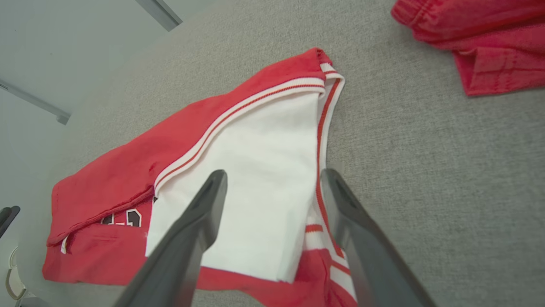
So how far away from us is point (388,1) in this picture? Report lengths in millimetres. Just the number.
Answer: 179
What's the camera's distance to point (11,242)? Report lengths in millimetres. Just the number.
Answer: 999
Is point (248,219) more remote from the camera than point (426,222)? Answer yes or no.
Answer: yes
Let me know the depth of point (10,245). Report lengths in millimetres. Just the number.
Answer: 995
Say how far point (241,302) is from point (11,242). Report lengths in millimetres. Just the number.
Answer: 1458
